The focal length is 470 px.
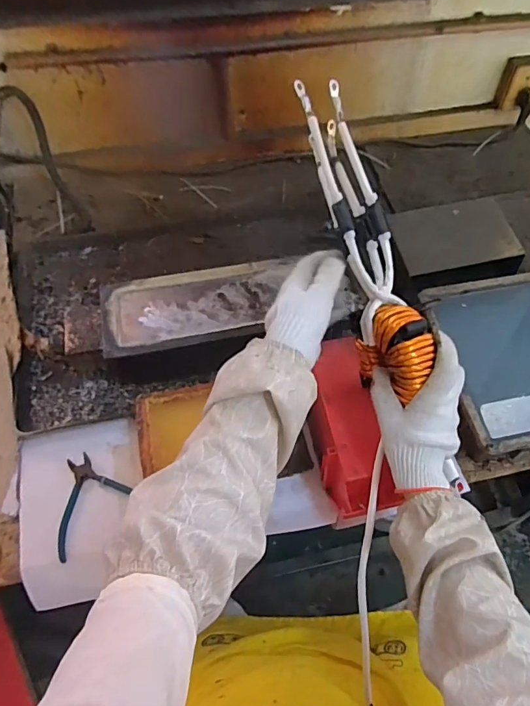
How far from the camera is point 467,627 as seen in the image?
34.8cm

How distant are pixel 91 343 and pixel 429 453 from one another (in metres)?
0.504

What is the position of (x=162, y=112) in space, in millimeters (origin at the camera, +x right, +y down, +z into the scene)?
(-188, -446, 1035)

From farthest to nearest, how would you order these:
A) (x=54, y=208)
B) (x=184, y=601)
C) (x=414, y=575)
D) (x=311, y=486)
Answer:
(x=54, y=208)
(x=311, y=486)
(x=414, y=575)
(x=184, y=601)

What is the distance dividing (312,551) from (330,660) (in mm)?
833

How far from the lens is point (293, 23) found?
96.4 cm

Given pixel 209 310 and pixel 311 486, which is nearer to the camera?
pixel 311 486

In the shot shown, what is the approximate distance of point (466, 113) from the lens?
3.765ft

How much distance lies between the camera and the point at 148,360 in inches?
28.84

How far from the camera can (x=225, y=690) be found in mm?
435

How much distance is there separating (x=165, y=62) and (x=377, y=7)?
15.89 inches

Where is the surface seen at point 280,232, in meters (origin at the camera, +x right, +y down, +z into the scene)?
(0.036, -0.211, 0.939)

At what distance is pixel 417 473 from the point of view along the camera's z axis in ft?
1.464

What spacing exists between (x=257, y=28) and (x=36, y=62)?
389 millimetres

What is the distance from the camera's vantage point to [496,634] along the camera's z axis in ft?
1.092

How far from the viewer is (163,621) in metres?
0.278

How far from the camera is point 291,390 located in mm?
405

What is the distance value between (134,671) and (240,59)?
103.6 centimetres

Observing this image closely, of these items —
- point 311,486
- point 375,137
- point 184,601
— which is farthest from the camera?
point 375,137

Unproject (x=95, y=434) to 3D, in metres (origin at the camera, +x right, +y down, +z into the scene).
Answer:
(-0.241, 0.128, 0.690)

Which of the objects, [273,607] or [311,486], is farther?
[273,607]

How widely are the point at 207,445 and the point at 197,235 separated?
627 millimetres

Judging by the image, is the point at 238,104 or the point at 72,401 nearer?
the point at 72,401
